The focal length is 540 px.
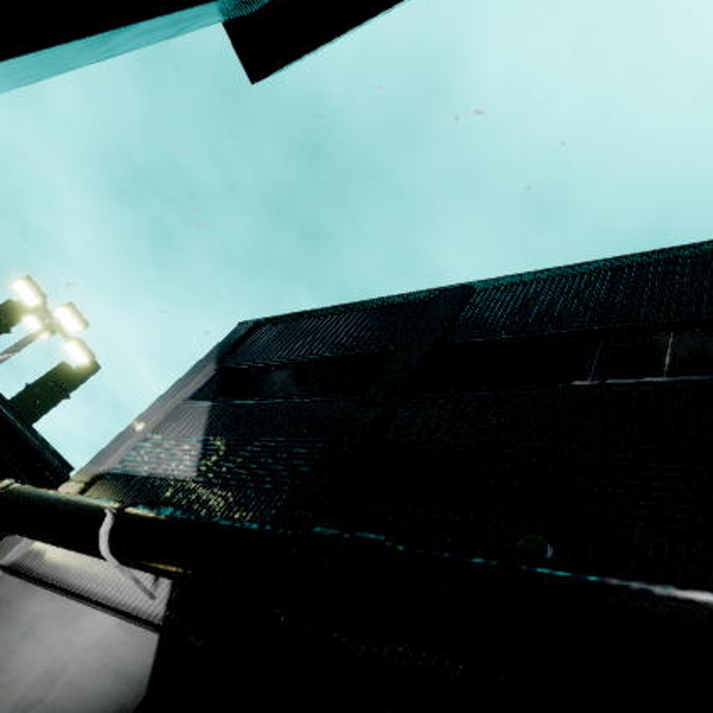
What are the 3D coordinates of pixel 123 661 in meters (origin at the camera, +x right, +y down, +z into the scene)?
(-3.61, 4.75, 8.08)

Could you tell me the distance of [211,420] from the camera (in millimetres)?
14067

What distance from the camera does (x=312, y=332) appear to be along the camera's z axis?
1615cm

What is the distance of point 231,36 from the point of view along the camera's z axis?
736 centimetres

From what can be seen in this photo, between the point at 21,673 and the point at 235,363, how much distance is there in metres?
9.61

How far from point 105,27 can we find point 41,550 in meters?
11.6

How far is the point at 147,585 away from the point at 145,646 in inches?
55.2

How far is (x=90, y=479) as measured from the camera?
13784 mm

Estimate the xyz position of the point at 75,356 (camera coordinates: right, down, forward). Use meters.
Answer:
(-7.44, 0.11, 14.72)

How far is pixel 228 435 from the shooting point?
42.5ft

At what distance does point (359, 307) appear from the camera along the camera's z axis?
15996 millimetres

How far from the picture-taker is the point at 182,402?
15980 millimetres

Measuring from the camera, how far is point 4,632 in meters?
10.1

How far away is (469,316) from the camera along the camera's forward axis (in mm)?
12774

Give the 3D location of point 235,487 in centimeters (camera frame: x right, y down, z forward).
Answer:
(-248, 273, 1087)

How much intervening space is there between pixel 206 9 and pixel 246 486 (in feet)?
25.9

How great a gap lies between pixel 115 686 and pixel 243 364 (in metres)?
9.80

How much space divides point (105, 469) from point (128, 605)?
18.8 feet
